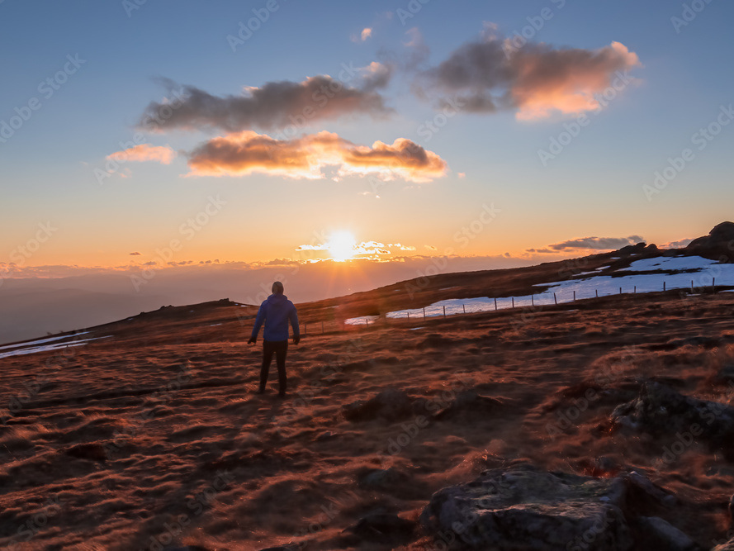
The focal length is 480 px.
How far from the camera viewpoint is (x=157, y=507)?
6.47 meters

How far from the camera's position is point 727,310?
2550 cm

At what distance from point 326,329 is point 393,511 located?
34.9m

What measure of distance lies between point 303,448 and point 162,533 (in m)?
3.35

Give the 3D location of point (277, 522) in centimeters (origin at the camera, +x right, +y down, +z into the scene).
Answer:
(-112, 310, 599)

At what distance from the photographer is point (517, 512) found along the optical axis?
4659mm

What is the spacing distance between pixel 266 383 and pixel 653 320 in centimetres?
1921

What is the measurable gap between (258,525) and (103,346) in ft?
141

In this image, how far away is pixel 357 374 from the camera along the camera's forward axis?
15.6 meters

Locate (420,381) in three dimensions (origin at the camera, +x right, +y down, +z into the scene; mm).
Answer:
(1528, 3030, 13704)

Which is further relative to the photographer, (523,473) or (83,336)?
(83,336)

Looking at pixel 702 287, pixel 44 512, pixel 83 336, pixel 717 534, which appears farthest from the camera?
pixel 83 336

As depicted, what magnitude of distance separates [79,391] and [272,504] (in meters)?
11.7

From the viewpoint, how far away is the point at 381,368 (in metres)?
16.4

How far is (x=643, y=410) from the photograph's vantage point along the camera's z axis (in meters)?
8.16

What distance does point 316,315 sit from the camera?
6149 cm

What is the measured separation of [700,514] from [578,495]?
1427 millimetres

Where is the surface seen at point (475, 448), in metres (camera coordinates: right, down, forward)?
(1.83, 2.92, 8.08)

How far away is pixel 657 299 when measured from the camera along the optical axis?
4138 centimetres

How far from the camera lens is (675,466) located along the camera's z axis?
6.74 metres

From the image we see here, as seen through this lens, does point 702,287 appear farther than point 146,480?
Yes

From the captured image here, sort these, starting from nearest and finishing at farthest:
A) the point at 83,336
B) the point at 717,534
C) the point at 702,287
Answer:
the point at 717,534
the point at 702,287
the point at 83,336

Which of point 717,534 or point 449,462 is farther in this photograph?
point 449,462
